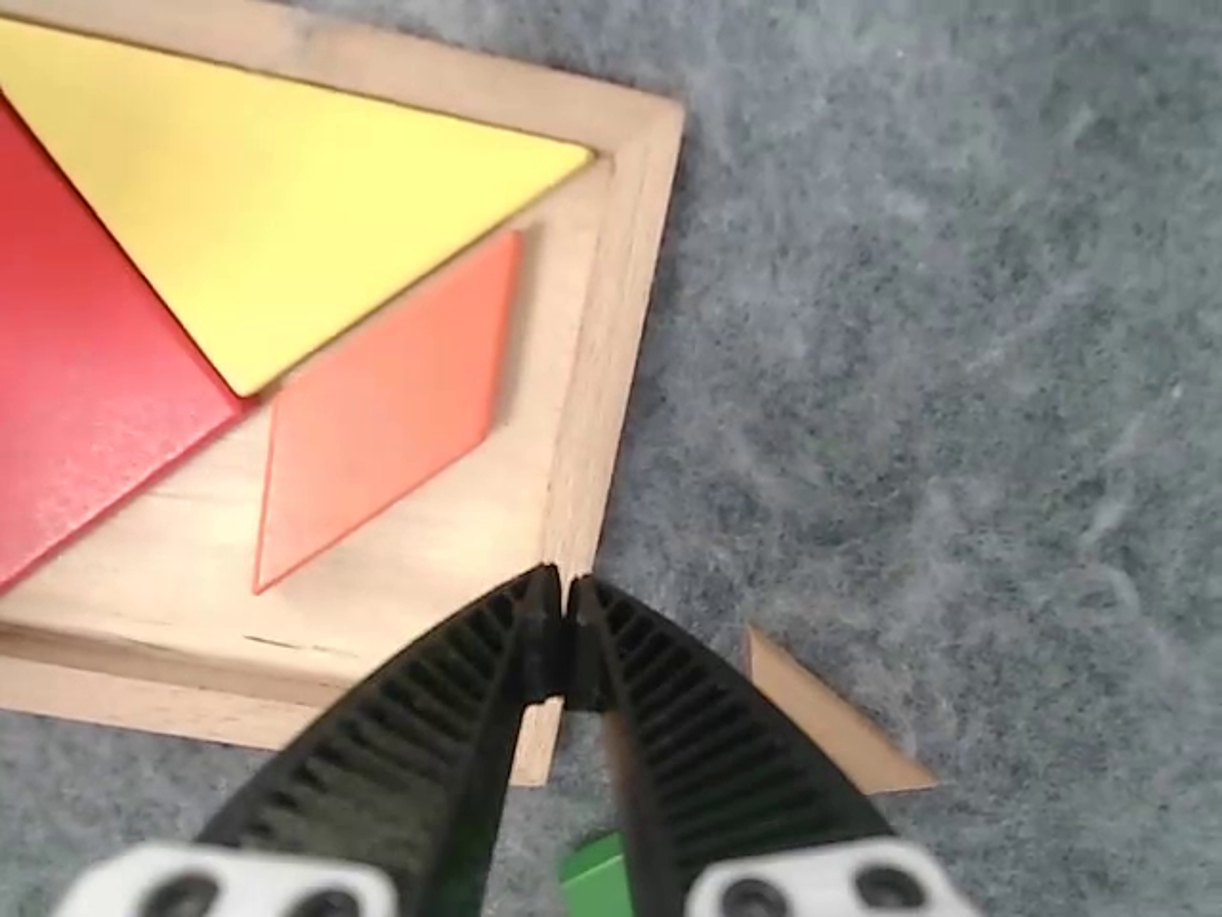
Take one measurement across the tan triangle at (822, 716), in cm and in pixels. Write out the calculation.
True span: about 4.1 cm
Endpoints: (745, 649), (906, 790)
Span in pixels = sqrt((906 - 745)^2 + (790 - 649)^2) = 214 px
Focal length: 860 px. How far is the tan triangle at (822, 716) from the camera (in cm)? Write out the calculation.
Depth = focal length * true span / span in pixels = 860 * 4.1 / 214 = 16.5 cm
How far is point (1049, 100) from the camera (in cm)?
15.1
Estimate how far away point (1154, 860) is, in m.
0.182
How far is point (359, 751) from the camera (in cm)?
9.0
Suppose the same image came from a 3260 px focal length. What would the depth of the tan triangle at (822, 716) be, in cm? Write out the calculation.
Depth = focal length * true span / span in pixels = 3260 * 4.1 / 214 = 62.5 cm
